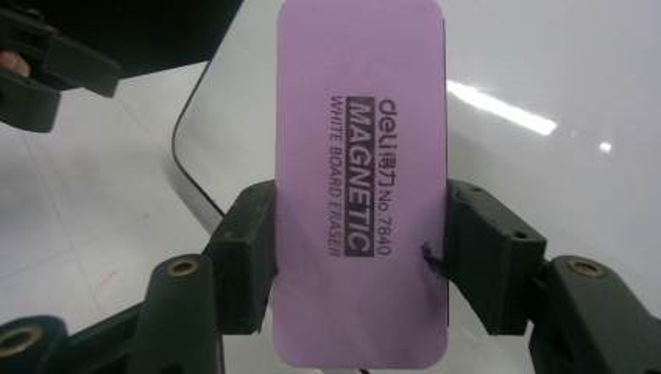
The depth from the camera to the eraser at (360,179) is 8.8cm.
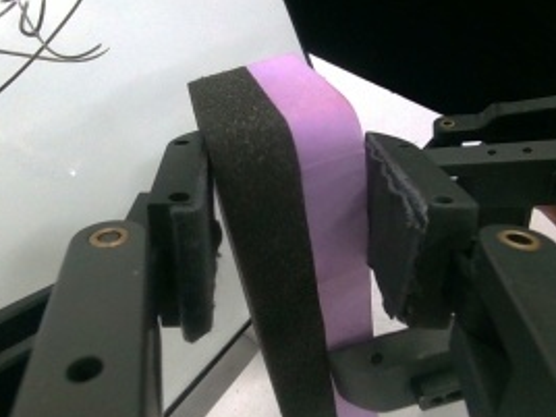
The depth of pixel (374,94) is 45.9cm.
